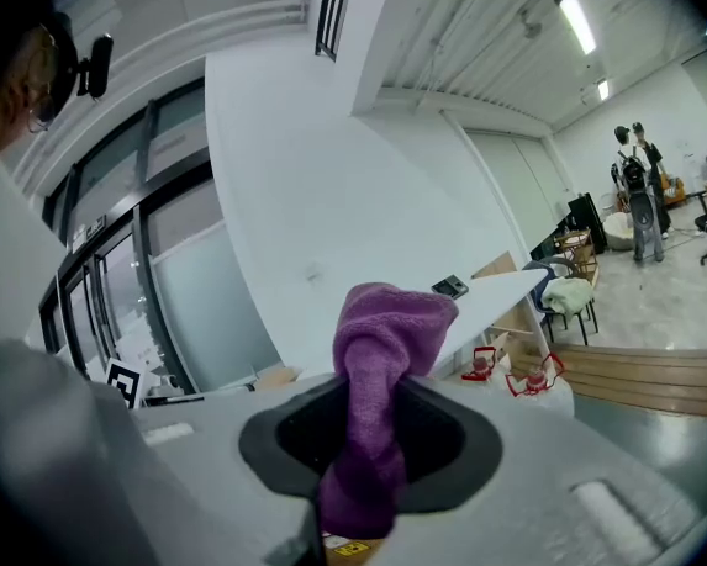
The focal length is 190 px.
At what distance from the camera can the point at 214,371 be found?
123.7 centimetres

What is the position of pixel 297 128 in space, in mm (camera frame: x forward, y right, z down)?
(1231, -464, -1237)

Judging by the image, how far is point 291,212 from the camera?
1154 mm

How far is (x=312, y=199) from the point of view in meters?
1.189

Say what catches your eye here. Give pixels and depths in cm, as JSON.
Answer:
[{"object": "purple cloth", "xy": [384, 336], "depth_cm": 10.1}]

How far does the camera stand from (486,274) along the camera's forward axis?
1.389 metres

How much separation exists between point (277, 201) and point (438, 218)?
47.64 inches

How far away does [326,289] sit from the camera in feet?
3.748

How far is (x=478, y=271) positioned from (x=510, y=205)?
147.5cm

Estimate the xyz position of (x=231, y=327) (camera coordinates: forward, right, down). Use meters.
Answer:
(1.291, -0.941, 0.338)

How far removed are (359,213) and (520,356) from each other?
1.775 m

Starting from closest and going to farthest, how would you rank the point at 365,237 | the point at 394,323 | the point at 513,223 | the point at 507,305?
1. the point at 394,323
2. the point at 507,305
3. the point at 365,237
4. the point at 513,223

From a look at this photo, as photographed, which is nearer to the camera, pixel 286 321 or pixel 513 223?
pixel 286 321

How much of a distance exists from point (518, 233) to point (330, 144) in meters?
2.061

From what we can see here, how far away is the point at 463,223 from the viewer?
4.655 ft

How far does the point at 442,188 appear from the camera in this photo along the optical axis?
1420 millimetres

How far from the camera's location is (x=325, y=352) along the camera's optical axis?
1.088 meters

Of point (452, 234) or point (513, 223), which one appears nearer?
point (452, 234)
